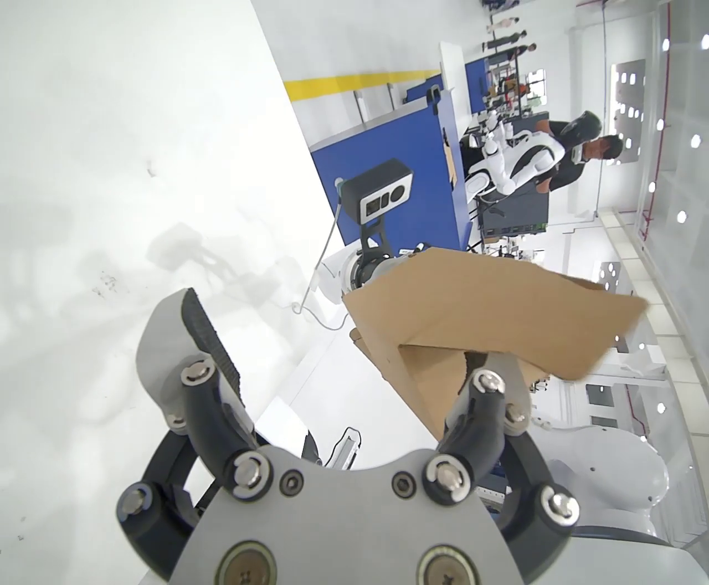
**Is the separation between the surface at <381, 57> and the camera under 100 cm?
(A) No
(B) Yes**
A

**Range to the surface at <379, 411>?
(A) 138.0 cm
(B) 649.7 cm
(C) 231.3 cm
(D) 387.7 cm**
C

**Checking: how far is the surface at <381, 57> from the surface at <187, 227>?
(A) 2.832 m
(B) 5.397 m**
A

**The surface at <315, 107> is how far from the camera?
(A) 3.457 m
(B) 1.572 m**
B

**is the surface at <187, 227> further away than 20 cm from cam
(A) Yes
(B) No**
A

